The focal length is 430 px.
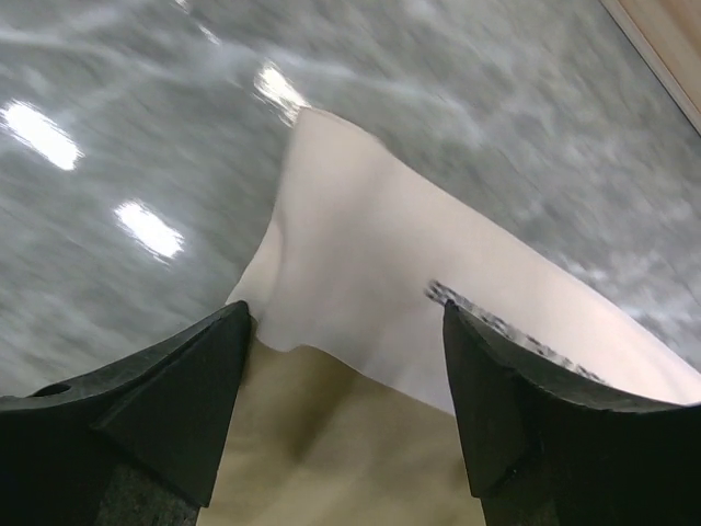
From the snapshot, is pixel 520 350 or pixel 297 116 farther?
pixel 297 116

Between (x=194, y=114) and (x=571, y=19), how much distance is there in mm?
136

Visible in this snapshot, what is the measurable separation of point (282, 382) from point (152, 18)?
0.128 meters

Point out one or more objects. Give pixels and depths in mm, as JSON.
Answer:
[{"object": "underwear", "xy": [362, 242], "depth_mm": 155}]

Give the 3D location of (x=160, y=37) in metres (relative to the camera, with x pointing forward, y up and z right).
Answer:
(0.133, 0.069, -0.062)

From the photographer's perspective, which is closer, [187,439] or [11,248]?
[187,439]

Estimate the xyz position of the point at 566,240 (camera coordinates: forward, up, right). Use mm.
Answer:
(169, 8, 82)

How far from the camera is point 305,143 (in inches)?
5.73

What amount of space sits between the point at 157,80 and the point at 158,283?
66 millimetres

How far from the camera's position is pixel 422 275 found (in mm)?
162

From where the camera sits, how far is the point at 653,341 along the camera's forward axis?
7.32 inches

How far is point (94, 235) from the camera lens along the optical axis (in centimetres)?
14.1

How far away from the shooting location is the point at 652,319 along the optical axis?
184 millimetres

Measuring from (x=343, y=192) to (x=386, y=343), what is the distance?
59mm

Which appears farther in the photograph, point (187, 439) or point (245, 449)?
point (245, 449)

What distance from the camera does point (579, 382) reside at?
0.082m

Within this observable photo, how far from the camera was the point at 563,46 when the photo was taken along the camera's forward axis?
15.4 centimetres

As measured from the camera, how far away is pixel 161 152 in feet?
0.456
